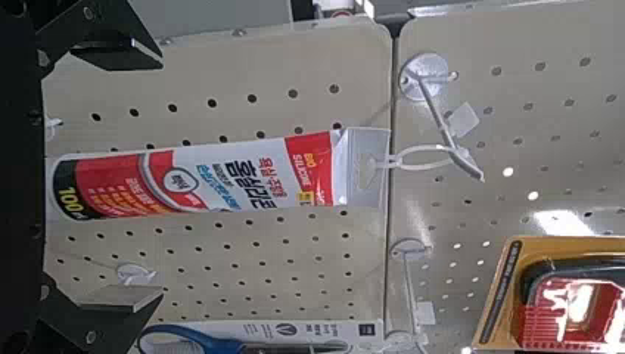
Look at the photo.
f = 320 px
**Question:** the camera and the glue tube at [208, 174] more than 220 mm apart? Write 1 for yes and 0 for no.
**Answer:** 0

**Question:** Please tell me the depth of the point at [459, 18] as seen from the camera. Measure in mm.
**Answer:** 196 mm

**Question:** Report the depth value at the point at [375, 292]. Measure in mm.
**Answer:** 364 mm

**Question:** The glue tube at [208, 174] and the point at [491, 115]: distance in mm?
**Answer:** 206 mm

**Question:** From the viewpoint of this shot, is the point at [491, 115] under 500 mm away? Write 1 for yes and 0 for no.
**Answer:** 1

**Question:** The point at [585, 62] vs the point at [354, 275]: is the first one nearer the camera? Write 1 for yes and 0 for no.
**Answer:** 1

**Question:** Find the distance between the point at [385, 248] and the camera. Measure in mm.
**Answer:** 320 mm

